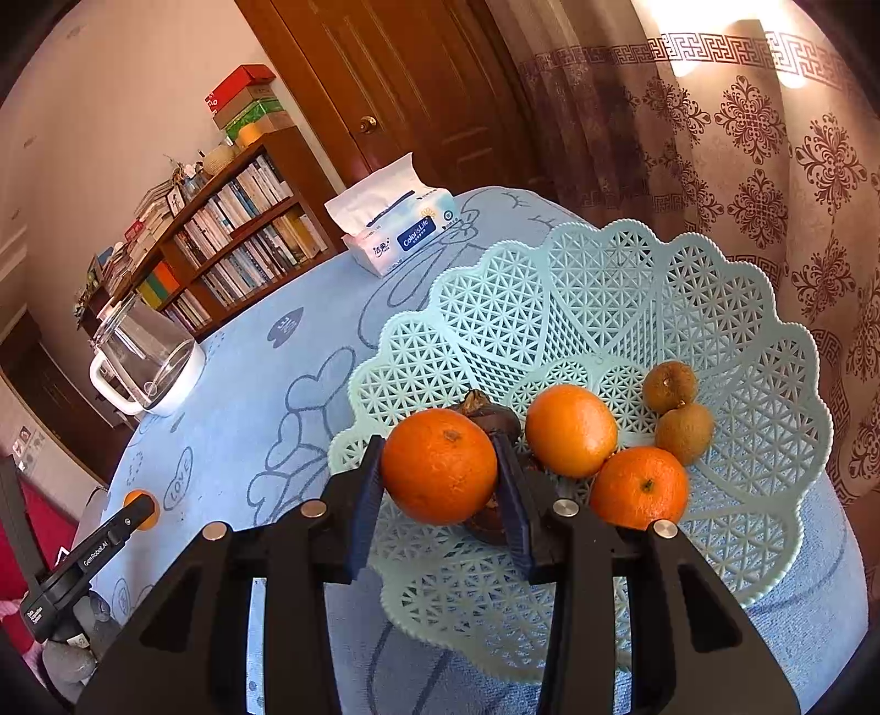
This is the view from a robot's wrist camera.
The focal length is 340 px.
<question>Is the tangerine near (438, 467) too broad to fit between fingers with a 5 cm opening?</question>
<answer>No</answer>
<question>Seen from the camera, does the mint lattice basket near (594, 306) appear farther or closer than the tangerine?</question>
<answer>farther</answer>
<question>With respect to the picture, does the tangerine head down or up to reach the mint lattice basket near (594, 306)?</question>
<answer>up</answer>
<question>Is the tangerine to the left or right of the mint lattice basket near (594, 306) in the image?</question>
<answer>left</answer>
